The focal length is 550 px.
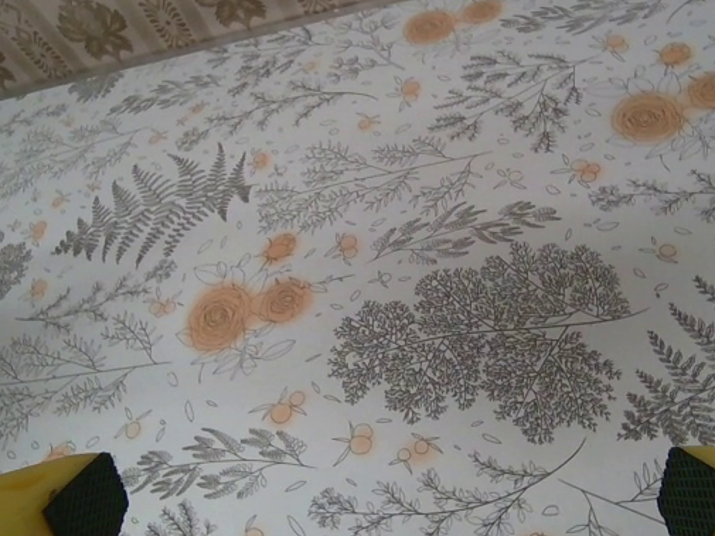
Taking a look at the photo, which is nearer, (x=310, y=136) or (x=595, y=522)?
(x=595, y=522)

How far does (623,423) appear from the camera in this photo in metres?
0.240

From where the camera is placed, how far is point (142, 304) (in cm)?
36.2

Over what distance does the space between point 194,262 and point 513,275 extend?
0.203m

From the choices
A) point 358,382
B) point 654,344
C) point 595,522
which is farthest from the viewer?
point 358,382

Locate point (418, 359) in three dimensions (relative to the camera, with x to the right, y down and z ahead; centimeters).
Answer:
(3.2, 4.8, 28.5)

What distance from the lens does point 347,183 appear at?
0.362 meters

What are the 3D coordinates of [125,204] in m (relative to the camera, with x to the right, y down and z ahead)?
(-0.172, -0.047, 0.418)

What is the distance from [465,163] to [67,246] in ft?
0.957

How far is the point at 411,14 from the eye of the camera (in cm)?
43.3

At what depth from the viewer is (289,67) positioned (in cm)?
44.4

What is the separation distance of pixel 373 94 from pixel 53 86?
338 mm

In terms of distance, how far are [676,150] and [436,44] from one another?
18.9 cm

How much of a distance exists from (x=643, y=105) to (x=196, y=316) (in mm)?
301

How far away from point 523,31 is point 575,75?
61 millimetres

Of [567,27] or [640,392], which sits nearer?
[640,392]

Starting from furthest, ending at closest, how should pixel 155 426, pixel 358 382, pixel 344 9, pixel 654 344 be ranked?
pixel 344 9 → pixel 155 426 → pixel 358 382 → pixel 654 344

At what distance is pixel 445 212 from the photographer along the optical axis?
32.7cm

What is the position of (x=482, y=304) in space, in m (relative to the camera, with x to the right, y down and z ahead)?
(0.066, 0.020, 0.290)

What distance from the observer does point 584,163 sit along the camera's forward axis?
0.316 metres

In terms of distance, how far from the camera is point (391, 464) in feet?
0.861

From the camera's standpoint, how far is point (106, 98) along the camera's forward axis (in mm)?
498

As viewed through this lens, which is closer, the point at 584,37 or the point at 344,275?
the point at 344,275
